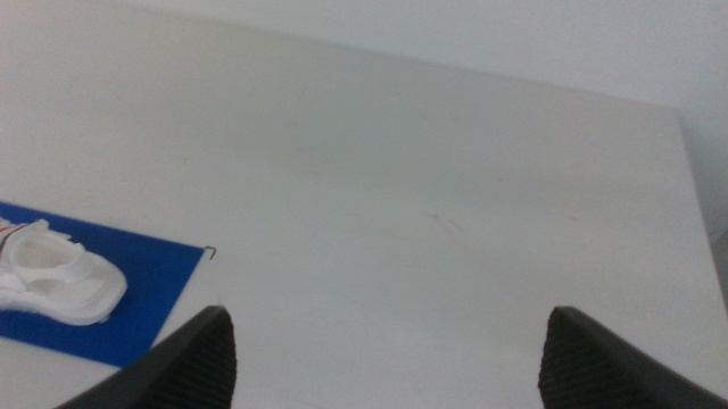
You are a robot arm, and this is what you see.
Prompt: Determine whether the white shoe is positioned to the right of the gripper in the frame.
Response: no

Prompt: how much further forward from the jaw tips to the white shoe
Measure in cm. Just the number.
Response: 19

